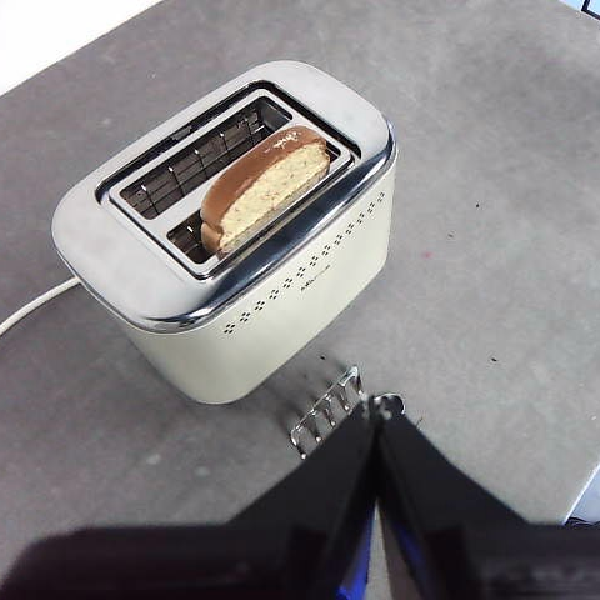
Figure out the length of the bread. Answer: Measured along its longest side, the bread is about 0.108m.
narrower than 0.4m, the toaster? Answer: yes
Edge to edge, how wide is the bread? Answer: The bread is roughly 0.046m across.
